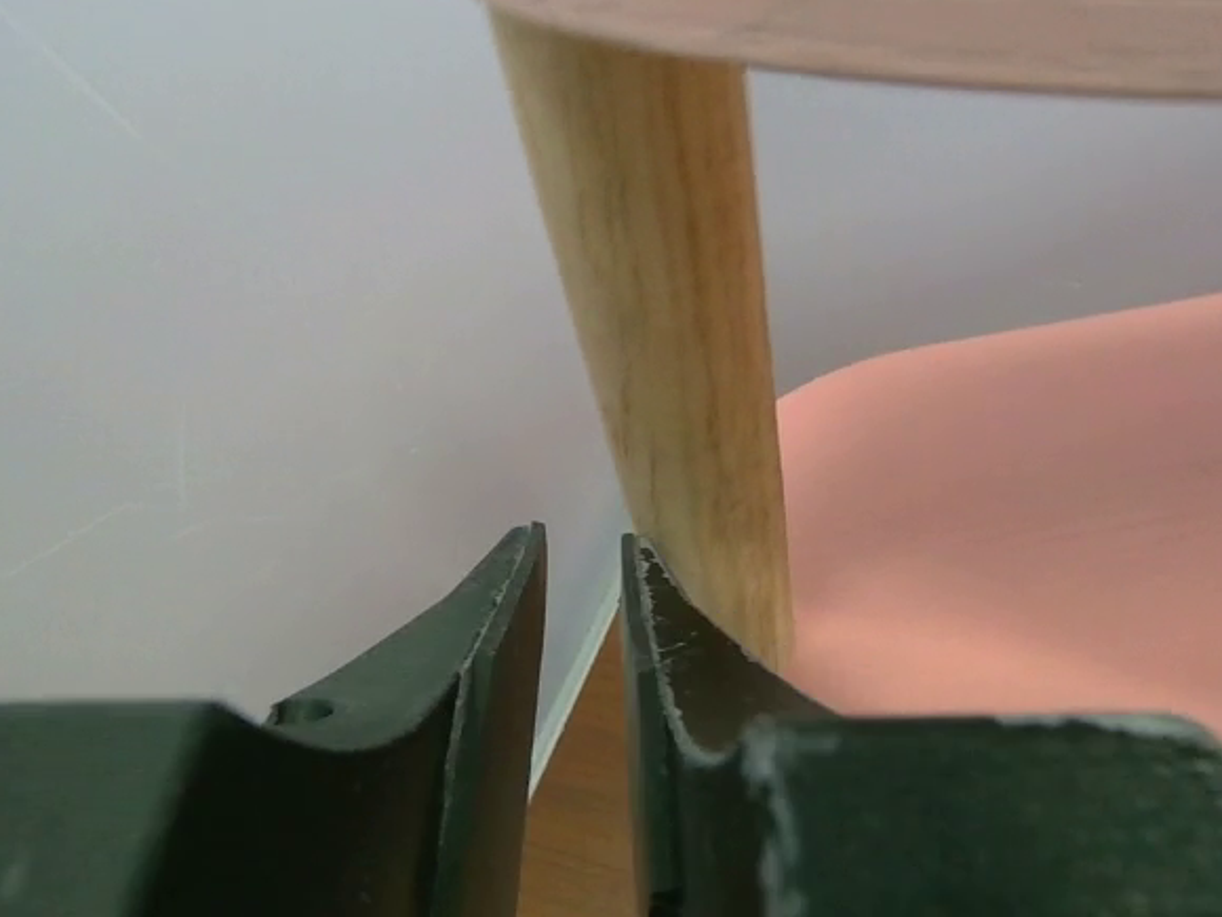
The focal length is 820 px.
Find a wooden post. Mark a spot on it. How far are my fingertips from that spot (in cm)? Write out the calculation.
Where the fingertips would meet: pixel (583, 554), depth ≈ 14.8 cm
Wooden post: pixel (637, 138), depth ≈ 9.5 cm
Forward = object depth - fingertip depth = 9.5 - 14.8 = -5.3 cm
Right of the fingertips ≈ 0.9 cm
Down from the fingertips ≈ -5.7 cm
Straight-line distance = sqrt(forward^2 + right^2 + down^2) = sqrt((-5.3)^2 + 0.9^2 + (-5.7)^2) = 7.8 cm
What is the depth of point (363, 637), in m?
0.312
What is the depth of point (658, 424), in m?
0.125
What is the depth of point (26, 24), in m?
0.184
